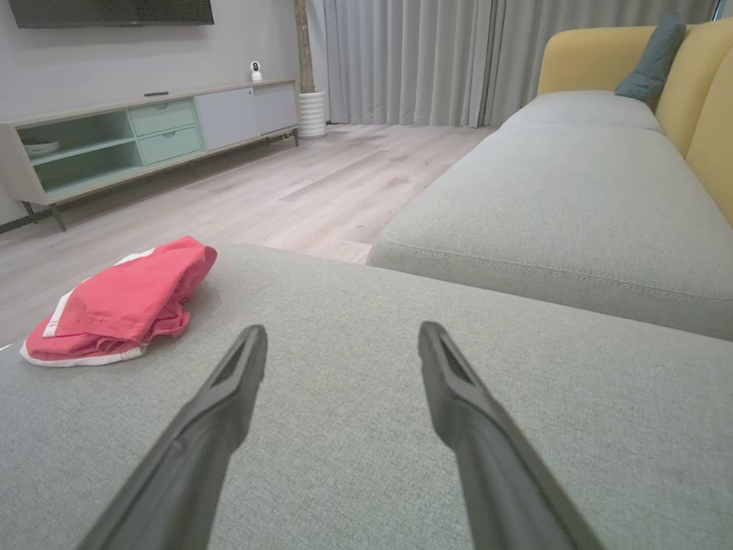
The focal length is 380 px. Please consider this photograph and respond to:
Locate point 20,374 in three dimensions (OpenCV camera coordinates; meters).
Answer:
(-0.345, 0.098, 0.335)

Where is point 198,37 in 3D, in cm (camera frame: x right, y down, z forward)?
(-117.1, -165.0, 261.9)

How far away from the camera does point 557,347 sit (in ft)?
1.089

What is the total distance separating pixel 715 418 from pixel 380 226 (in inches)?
55.33

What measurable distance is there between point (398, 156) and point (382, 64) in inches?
62.52

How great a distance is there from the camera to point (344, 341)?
344 mm

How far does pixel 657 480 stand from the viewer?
21.6 centimetres

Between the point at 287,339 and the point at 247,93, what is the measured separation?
277.9cm

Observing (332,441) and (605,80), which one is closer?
(332,441)

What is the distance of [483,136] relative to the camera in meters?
3.199

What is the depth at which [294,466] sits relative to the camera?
23.4 cm

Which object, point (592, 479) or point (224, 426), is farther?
point (592, 479)

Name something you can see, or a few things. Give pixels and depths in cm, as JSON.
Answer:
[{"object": "low TV cabinet", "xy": [139, 137], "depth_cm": 204.2}, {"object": "garment", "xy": [127, 308], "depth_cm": 34.1}]

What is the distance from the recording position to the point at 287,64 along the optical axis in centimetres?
341.5

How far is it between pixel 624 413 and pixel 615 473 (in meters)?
0.054

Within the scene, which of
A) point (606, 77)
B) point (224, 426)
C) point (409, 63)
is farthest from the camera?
point (409, 63)

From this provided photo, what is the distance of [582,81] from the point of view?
2.371 metres

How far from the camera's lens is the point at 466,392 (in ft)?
0.269
